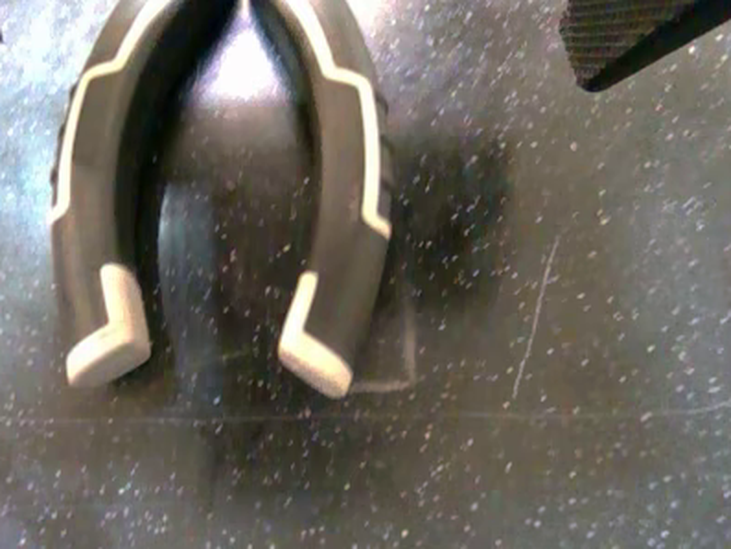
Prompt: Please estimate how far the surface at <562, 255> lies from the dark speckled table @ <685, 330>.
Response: 2.4 centimeters

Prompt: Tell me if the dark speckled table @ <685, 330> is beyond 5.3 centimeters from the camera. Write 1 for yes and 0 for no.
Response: 1

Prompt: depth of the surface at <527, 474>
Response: 10.1 centimeters

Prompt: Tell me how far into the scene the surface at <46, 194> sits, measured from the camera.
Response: 10.7 centimeters

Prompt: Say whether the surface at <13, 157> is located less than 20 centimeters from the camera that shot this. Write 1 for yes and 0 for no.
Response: 1

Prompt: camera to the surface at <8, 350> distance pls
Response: 9.9 centimeters

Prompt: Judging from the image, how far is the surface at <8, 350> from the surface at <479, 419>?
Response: 8.3 centimeters

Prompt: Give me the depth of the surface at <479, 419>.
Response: 10.3 centimeters

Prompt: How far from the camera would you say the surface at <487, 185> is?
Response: 11.5 centimeters

